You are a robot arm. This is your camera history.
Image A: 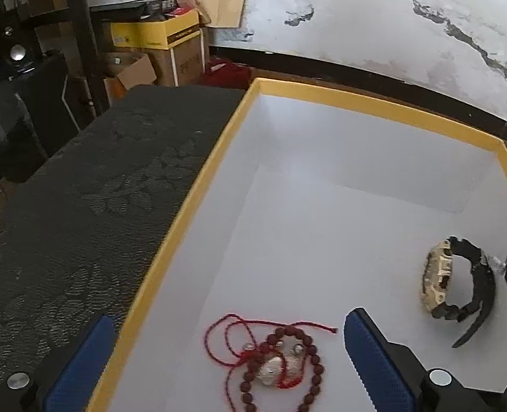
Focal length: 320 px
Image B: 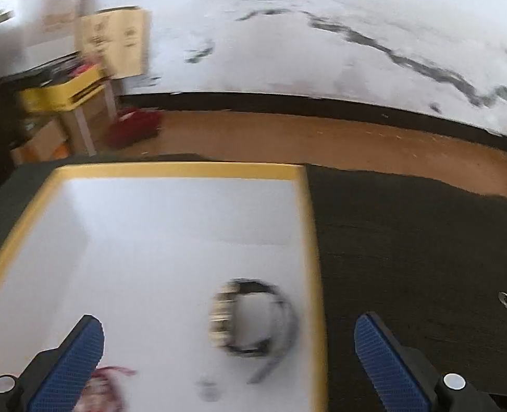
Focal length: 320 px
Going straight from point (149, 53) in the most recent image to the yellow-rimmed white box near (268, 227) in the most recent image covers 145.5 cm.
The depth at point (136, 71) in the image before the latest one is 99.6 cm.
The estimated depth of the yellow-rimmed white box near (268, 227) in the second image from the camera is 32.8 cm.
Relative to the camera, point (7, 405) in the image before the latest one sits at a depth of 4.8 cm.
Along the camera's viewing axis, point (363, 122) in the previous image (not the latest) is 26.7 cm out.
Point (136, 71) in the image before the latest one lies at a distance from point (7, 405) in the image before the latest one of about 113.6 cm.
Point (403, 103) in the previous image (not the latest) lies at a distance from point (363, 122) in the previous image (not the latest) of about 141.6 cm.
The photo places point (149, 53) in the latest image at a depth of 142.6 cm.
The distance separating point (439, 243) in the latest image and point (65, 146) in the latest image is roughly 128.8 cm.
